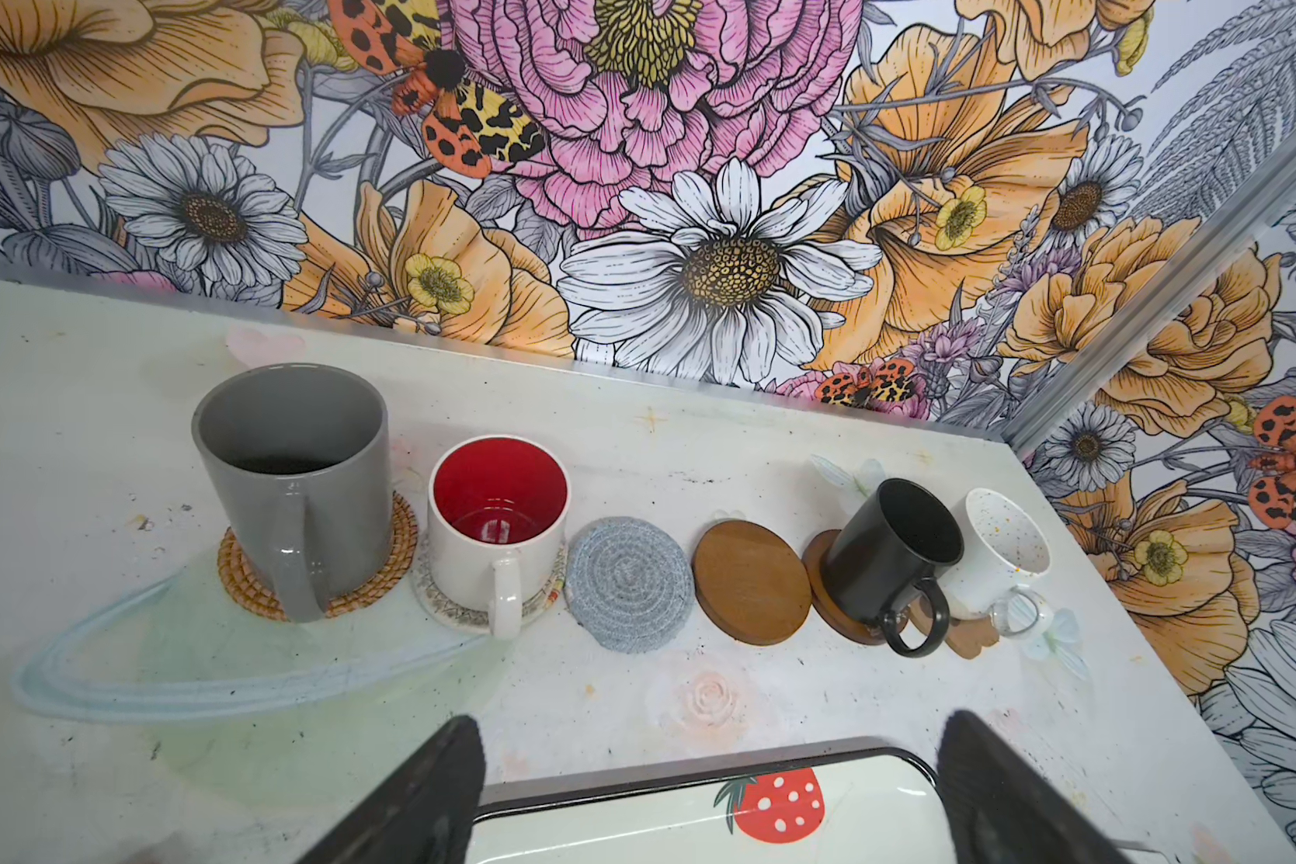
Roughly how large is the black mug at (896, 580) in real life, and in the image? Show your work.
Physical size ≈ 11.9 cm
Opposite edges: (862, 625), (950, 512)
Size in pixels = sqrt((950 - 862)^2 + (625 - 512)^2) = 143 px
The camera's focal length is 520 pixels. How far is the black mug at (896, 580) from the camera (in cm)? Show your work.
Distance from the camera = focal length * physical size / size in pixels = 520 * 11.9 / 143 = 43.3 cm
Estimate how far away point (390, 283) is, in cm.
49.9
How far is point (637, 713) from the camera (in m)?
0.36
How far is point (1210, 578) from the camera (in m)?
0.63
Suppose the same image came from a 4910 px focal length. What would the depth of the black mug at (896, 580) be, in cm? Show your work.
Distance from the camera = focal length * physical size / size in pixels = 4910 * 11.9 / 143 = 408.6 cm
